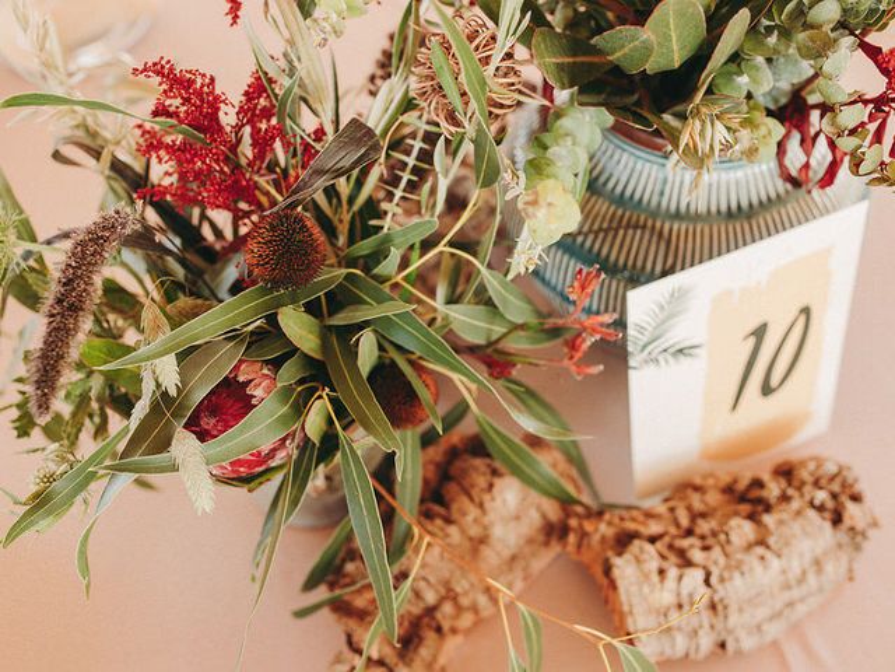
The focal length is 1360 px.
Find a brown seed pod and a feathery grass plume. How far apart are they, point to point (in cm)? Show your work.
Brown seed pod: pixel (484, 55), depth ~ 55.1 cm
Feathery grass plume: pixel (73, 304), depth ~ 54.1 cm
Difference in the image plane ~ 19.3 cm
Depth difference = 55.1 - 54.1 = 1.0 cm
Total distance = sqrt(difference in the image plane**2 + depth difference**2) = sqrt(19.3**2 + 1.0**2) = 19.3 cm
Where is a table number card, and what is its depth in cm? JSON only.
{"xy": [739, 350], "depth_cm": 69.7}
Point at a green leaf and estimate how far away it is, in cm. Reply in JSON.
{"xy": [230, 318], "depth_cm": 56.1}
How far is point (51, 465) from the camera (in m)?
0.566
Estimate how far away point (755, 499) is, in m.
0.702
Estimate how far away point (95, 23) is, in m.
0.895
